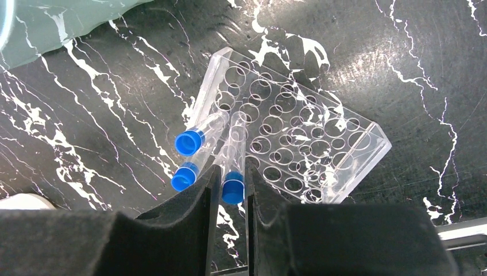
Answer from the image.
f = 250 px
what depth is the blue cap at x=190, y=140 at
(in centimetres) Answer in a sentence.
It's 13.4 cm away.
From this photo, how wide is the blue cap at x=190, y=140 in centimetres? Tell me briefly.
Roughly 1.6 cm.
